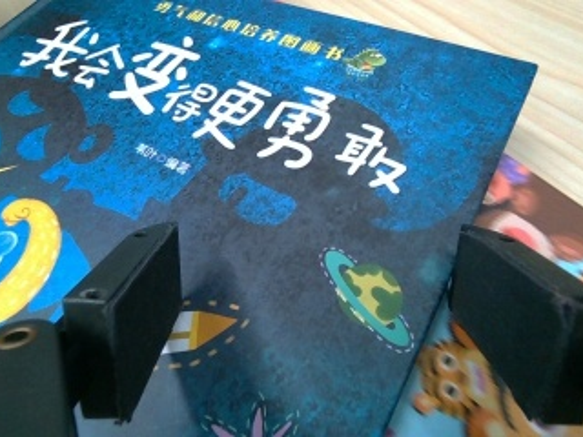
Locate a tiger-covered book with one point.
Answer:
[531, 239]

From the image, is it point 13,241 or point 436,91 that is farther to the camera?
point 436,91

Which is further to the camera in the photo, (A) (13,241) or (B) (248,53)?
(B) (248,53)

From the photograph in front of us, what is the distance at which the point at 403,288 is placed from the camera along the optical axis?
0.291ft

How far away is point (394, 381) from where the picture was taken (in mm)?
79

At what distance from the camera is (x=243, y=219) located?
100mm

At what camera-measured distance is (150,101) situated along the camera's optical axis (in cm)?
13.7

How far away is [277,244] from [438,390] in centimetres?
5.2

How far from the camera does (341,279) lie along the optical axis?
9.0 cm

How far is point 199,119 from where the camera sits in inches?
5.00

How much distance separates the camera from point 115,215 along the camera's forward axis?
0.340 feet

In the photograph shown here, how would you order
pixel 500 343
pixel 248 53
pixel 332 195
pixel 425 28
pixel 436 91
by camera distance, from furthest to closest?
1. pixel 425 28
2. pixel 248 53
3. pixel 436 91
4. pixel 332 195
5. pixel 500 343

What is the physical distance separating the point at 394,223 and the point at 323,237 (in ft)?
0.058

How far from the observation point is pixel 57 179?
11.6 centimetres

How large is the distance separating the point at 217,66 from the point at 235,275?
0.292 feet

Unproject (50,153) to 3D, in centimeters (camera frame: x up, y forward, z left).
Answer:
(2.1, 12.4, 7.8)

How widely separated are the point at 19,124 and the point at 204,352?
4.46 inches

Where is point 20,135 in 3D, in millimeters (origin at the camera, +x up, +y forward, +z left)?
(29, 133, 94)
